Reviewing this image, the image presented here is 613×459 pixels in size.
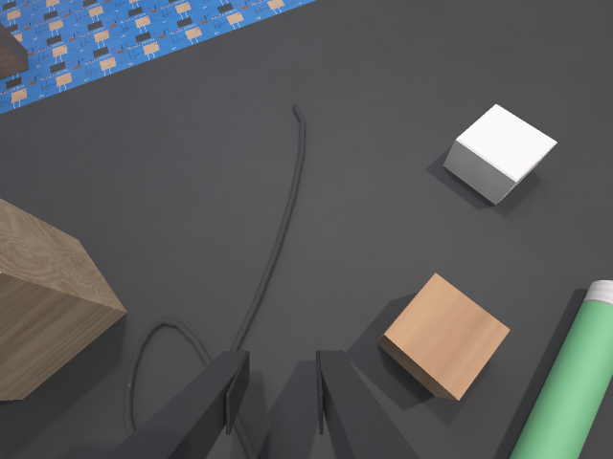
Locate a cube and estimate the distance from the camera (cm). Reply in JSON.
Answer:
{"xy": [442, 338], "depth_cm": 12.0}

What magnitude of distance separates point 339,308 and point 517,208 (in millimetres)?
101

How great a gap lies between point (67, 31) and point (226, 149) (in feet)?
4.831

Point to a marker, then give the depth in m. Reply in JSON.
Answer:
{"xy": [573, 383], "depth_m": 0.124}

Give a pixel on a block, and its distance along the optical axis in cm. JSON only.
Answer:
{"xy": [497, 153], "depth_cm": 15.6}

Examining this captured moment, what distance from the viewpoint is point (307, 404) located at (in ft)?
0.471

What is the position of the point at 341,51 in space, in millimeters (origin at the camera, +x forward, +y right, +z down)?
(224, 23, -116)

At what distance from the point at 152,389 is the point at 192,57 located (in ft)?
0.672

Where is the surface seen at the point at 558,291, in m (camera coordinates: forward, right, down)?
(0.152, 0.112, 0.027)

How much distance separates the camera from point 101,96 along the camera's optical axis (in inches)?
8.94

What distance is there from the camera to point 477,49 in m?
0.214

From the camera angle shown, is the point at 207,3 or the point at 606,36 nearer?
the point at 606,36

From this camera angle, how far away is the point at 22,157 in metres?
0.212

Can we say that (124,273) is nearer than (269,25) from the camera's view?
Yes

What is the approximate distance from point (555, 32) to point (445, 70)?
7.4 centimetres

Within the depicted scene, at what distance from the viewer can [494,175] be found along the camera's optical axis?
158mm

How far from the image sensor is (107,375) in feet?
0.510

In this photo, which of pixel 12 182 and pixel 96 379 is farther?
pixel 12 182

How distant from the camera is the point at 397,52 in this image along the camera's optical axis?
21.9cm

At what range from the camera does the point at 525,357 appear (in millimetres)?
143
